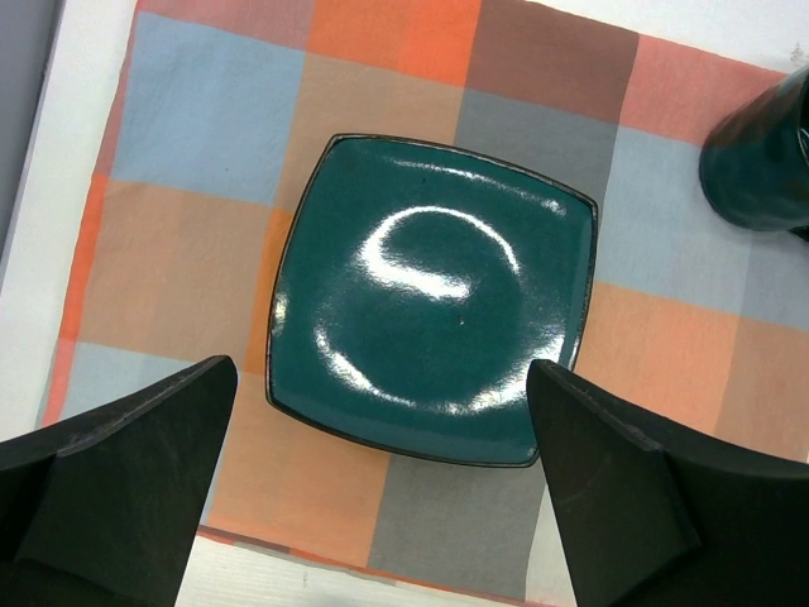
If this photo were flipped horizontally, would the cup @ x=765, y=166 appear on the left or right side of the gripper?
left

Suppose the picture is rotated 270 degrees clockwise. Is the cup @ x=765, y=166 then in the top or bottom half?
top

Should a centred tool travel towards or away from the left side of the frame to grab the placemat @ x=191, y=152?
towards

